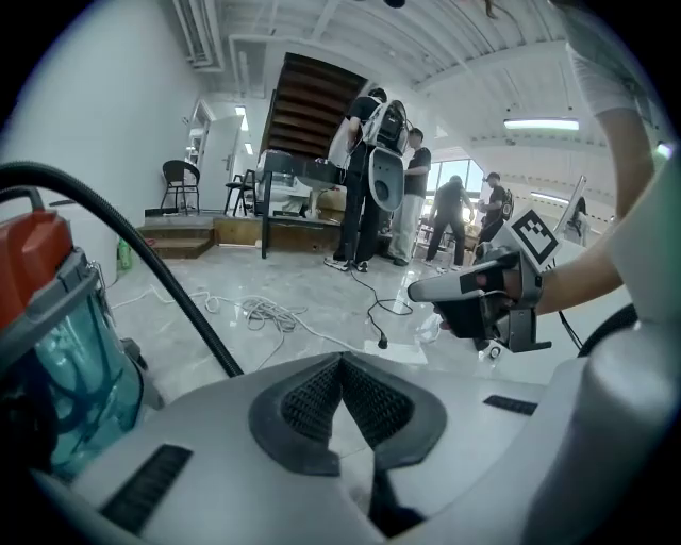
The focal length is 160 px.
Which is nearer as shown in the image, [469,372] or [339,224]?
[469,372]

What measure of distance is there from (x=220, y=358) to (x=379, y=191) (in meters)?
1.303

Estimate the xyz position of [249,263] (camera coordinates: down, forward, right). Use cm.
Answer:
(-9.1, 115.9, -70.0)

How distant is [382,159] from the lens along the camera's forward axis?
1027mm

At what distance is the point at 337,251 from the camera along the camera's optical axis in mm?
1353

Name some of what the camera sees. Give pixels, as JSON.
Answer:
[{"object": "vacuum cleaner", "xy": [53, 350]}]

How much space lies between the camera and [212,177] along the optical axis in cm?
238.8

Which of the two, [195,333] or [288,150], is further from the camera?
[288,150]

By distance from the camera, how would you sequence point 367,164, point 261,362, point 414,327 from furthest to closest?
point 367,164 > point 414,327 > point 261,362

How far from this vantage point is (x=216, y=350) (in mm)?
319

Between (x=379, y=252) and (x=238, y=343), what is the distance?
7.248ft

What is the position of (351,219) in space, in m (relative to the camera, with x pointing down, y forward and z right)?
(-0.430, 1.214, 0.094)

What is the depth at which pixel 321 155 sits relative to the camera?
302.9 centimetres

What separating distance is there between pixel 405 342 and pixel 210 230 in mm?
1818

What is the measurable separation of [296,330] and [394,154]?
132.3 cm

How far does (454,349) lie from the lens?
583 millimetres

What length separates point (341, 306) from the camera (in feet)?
2.664

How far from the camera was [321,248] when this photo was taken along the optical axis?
1999 millimetres
